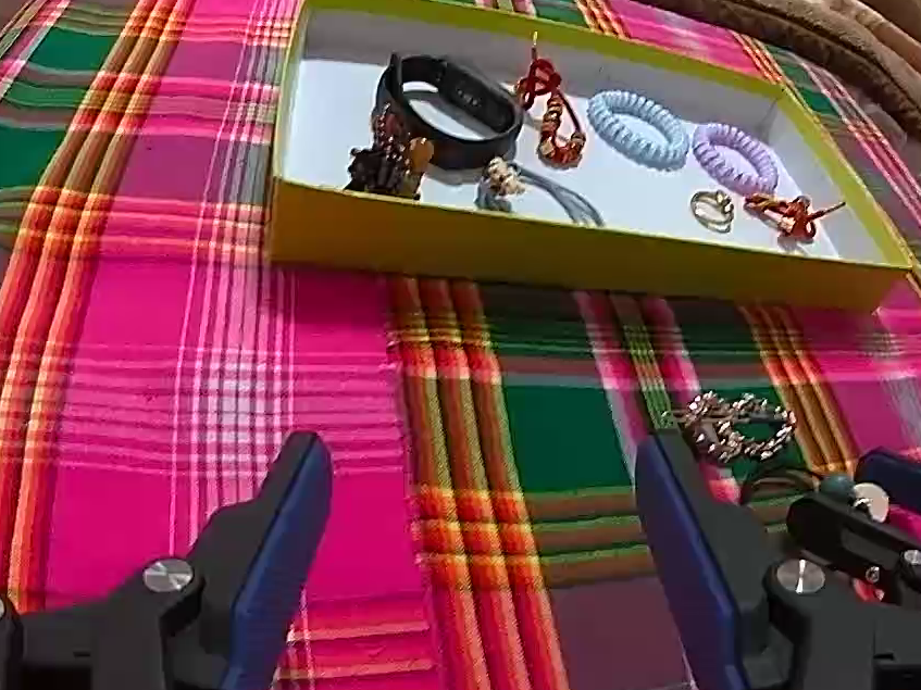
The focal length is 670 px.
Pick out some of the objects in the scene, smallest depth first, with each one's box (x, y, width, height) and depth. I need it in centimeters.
- black fitness band: [376, 54, 146, 117]; 28.5 cm
- red string bracelet: [513, 34, 73, 136]; 29.7 cm
- gold ring: [689, 190, 46, 44]; 29.7 cm
- light blue coil bracelet: [586, 90, 103, 81]; 33.1 cm
- purple coil bracelet: [693, 123, 86, 74]; 33.9 cm

